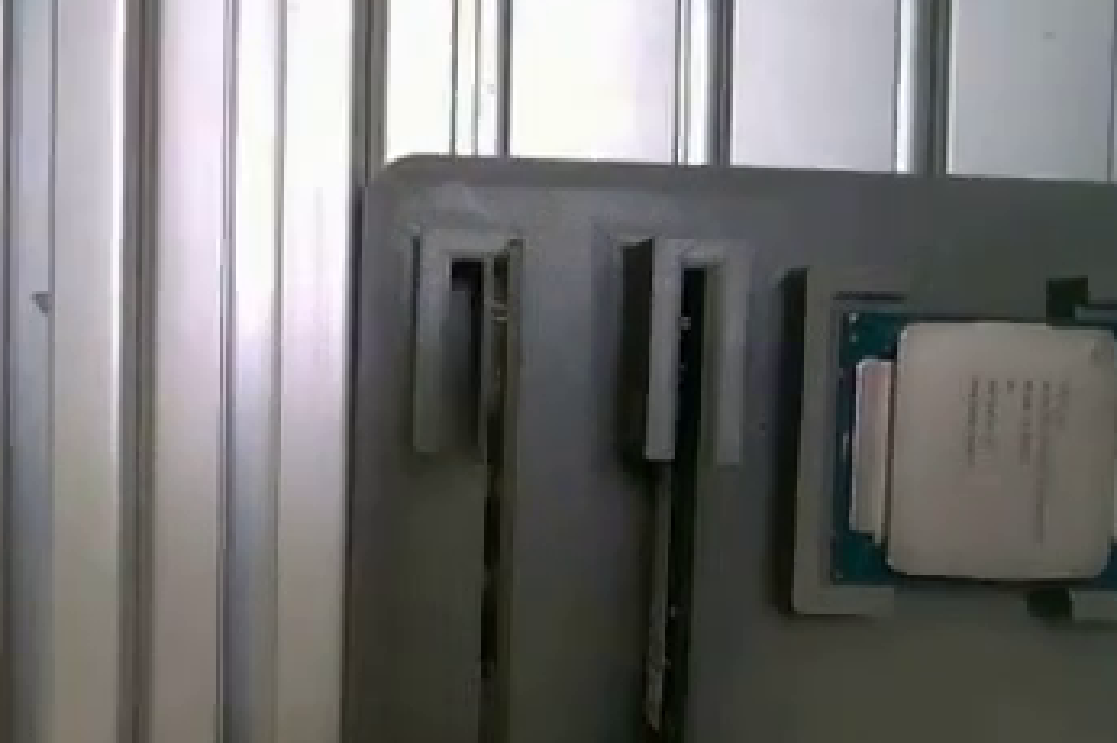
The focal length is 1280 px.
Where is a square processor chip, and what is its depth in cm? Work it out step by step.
Location: (989, 434)
Edge pixels: (990, 580), (997, 322)
Size in pixels = √((997 - 990)² + (580 - 322)²) = 258 px
True size ≈ 4.2 cm
Distance from the camera = focal length · true size / size in pixels = 1280 · 4.2 / 258 = 20.8 cm
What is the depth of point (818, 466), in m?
0.209
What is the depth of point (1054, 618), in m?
0.221
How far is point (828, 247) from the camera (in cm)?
21.9
